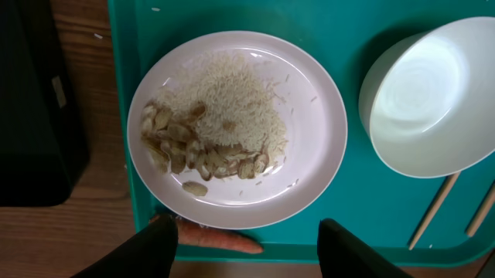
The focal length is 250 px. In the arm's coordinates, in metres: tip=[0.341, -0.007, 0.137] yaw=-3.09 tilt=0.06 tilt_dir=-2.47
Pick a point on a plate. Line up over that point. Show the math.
Plate: at (313, 147)
Spot straight below the gripper: (240, 120)
Error right in the picture ~ 0.068 m
Error up in the picture ~ -0.034 m
Picture right, in the arm's axes = (cos(yaw), sin(yaw)) = (cos(-3.09), sin(-3.09)) = (-0.999, -0.052)
Picture up, in the arm's axes = (-sin(yaw), cos(yaw)) = (0.052, -0.999)
Move = error right * picture right + error up * picture up = 0.068 * (-0.999, -0.052) + (-0.034) * (0.052, -0.999) = (-0.070, 0.030) m
New position = tip + move = (0.341, -0.007) + (-0.070, 0.030) = (0.271, 0.023) m
Distance to move = sqrt((-0.070)**2 + 0.030**2) = 0.076 m
Lined up to begin with (within 0.02 m)? 0.076 >= 0.02, so no
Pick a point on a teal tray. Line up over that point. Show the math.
Teal tray: at (233, 16)
Spot straight below the gripper: (240, 120)
Error right in the picture ~ -0.005 m
Error up in the picture ~ 0.077 m
Picture right, in the arm's axes = (cos(yaw), sin(yaw)) = (cos(-3.09), sin(-3.09)) = (-0.999, -0.052)
Picture up, in the arm's axes = (-sin(yaw), cos(yaw)) = (0.052, -0.999)
Move = error right * picture right + error up * picture up = -0.005 * (-0.999, -0.052) + 0.077 * (0.052, -0.999) = (0.009, -0.077) m
New position = tip + move = (0.341, -0.007) + (0.009, -0.077) = (0.350, -0.084) m
Distance to move = sqrt(0.009**2 + (-0.077)**2) = 0.078 m
Lined up to begin with (within 0.02 m)? 0.078 >= 0.02, so no
